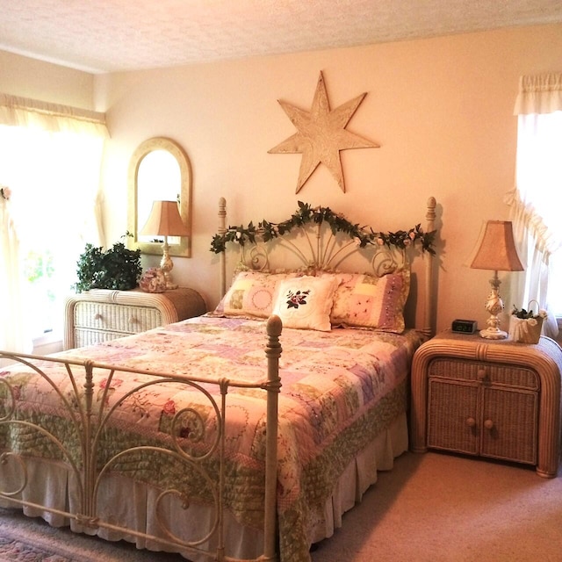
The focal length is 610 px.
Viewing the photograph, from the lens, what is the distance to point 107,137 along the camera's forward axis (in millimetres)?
4871

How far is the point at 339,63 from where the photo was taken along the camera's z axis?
398cm

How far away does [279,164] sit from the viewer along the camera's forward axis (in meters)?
4.24

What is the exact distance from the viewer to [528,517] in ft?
8.73

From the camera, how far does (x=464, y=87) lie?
144 inches

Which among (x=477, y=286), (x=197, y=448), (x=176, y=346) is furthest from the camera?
(x=477, y=286)

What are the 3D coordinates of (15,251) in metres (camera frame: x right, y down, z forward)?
(-1.81, -0.20, 4.17)

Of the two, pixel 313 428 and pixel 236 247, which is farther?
pixel 236 247

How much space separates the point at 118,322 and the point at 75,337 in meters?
0.41

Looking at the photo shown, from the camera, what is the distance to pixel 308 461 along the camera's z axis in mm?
2195

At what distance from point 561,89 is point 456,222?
0.92 m

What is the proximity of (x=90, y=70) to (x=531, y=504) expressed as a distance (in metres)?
4.25

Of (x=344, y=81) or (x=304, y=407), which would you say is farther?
(x=344, y=81)

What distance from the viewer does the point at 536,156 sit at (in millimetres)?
3471

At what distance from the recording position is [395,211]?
390 cm

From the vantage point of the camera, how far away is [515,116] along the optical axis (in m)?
3.54

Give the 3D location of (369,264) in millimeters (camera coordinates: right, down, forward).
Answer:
(576, -106, 3998)

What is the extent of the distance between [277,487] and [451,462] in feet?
5.17

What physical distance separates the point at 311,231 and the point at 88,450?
91.0 inches

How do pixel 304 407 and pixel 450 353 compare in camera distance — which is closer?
pixel 304 407

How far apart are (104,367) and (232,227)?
2227mm

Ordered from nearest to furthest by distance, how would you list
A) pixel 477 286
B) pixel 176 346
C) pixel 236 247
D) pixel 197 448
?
pixel 197 448
pixel 176 346
pixel 477 286
pixel 236 247

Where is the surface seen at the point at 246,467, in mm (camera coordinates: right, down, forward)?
(-116, 625, 2049)
